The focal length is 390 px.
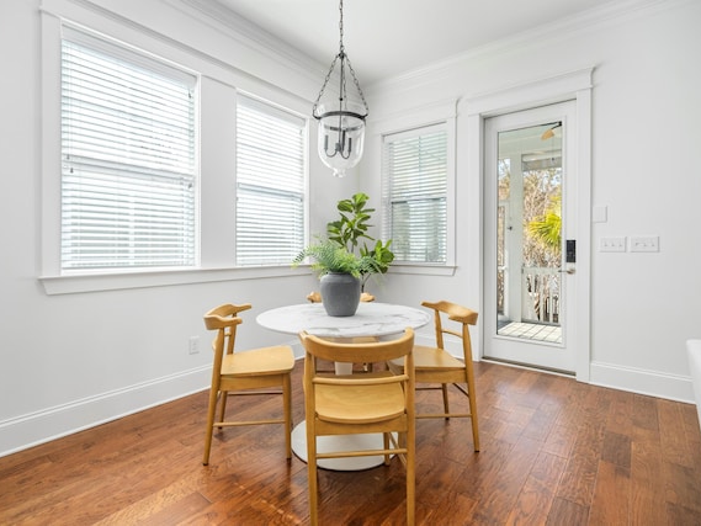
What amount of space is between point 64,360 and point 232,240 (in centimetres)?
142

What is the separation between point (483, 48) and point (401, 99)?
3.12ft

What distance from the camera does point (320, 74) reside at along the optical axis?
4.02m

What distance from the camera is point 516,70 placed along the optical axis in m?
3.55

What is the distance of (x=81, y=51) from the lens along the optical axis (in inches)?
92.8

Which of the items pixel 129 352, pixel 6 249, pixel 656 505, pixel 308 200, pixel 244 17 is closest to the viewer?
pixel 656 505

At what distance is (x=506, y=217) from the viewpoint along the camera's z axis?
3.78m

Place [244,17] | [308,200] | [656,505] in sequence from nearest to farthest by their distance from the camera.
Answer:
[656,505] → [244,17] → [308,200]

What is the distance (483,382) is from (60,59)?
368 centimetres

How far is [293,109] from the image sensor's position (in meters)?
3.78

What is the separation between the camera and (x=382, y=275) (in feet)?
14.6

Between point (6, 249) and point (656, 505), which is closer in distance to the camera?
point (656, 505)

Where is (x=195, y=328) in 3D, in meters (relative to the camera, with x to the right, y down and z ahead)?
(-1.21, 0.51, 2.99)

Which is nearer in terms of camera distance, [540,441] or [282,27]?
[540,441]

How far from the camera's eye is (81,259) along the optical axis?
2.39 metres

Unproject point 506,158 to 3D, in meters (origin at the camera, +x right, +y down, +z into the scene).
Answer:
(1.49, -1.00, 3.77)

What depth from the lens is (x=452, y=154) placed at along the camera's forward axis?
155 inches

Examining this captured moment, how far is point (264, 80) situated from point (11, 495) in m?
3.27

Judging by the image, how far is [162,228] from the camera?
9.23 ft

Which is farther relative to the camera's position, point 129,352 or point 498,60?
point 498,60

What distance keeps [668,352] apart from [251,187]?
3.52m

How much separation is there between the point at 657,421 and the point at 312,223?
3123 millimetres

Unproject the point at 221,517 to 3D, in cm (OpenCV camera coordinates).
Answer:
(-54, 105, 160)
